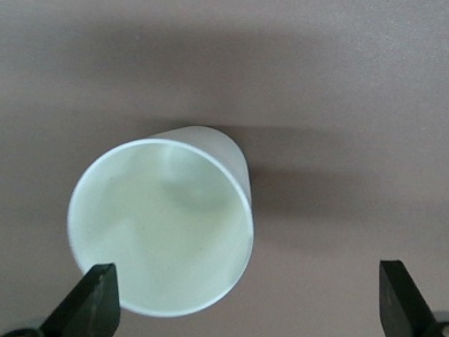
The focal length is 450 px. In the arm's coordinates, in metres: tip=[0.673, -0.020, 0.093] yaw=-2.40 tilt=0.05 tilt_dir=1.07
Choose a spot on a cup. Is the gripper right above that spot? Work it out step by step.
Cup: at (166, 181)
Going straight down, the gripper lands at: (254, 239)
Offset right in the picture ≈ -0.058 m
Offset up in the picture ≈ 0.005 m
Picture right, in the arm's axes = (cos(yaw), sin(yaw)) = (cos(-2.40), sin(-2.40)) = (-0.737, -0.675)
Picture up, in the arm's axes = (-sin(yaw), cos(yaw)) = (0.675, -0.737)
Move = offset right * picture right + offset up * picture up = -0.058 * (-0.737, -0.675) + 0.005 * (0.675, -0.737) = (0.046, 0.035) m
New position = tip + move = (0.673, -0.020) + (0.046, 0.035) = (0.719, 0.015) m
Distance to move = sqrt(0.046^2 + 0.035^2) = 0.058 m
Lined up (within 0.02 m)? 0.058 >= 0.02, so no
